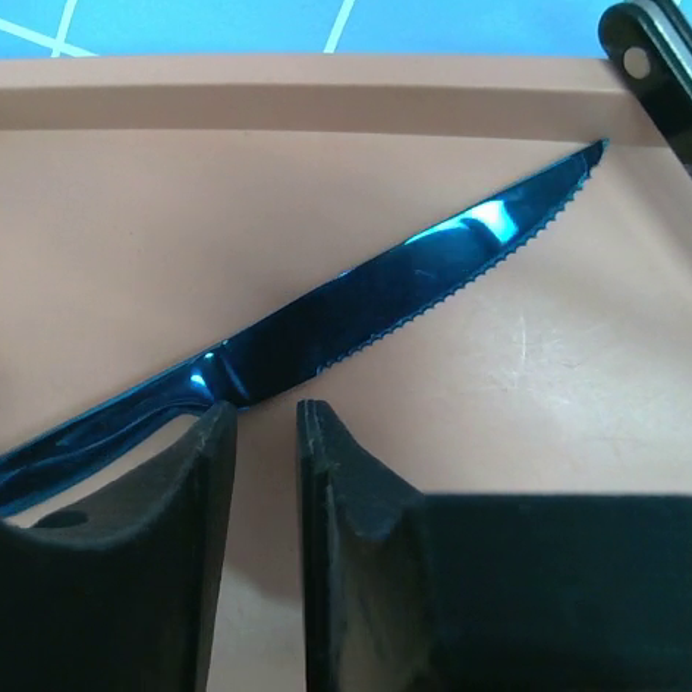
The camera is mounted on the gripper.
Prompt: I'm aiming for the shiny blue knife at column 346, row 314: left or right from here?
Response: right

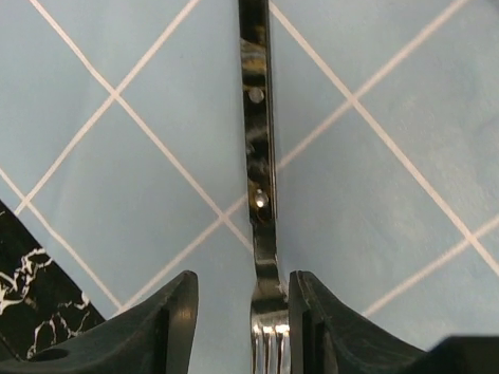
Prompt: I'm aiming for the fork at column 270, row 330: left or right from here?
Response: right

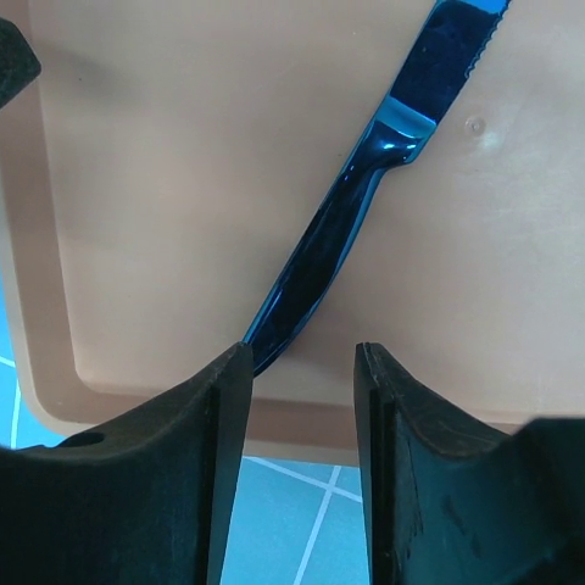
Prompt: I'm aiming for the shiny blue knife at column 458, row 27: left or right from here?
Response: right

